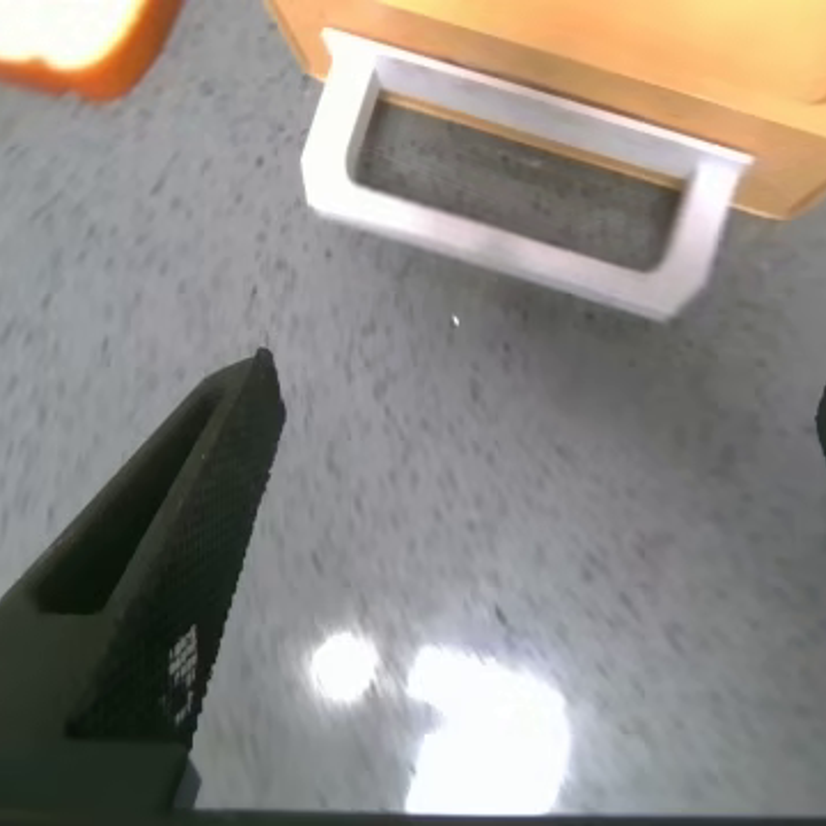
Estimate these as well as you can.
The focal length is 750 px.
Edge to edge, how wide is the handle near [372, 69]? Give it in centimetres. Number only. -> 5.9
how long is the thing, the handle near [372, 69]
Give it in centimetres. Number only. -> 14.5
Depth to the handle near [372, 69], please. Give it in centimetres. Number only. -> 25.7
